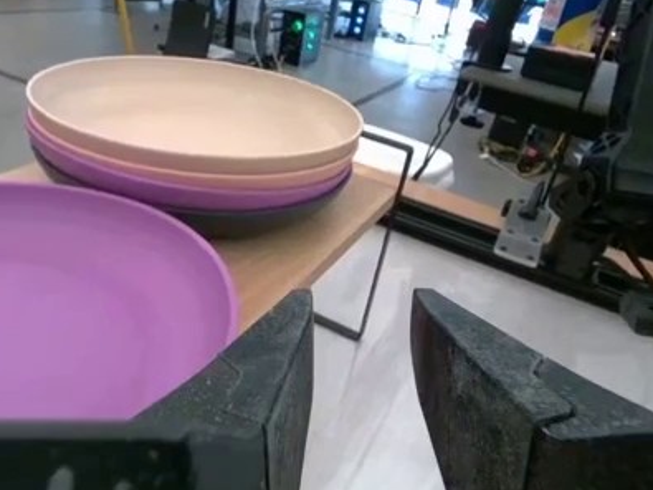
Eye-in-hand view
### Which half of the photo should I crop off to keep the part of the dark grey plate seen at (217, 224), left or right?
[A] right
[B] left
A

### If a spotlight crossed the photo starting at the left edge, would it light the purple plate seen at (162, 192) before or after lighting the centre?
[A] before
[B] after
A

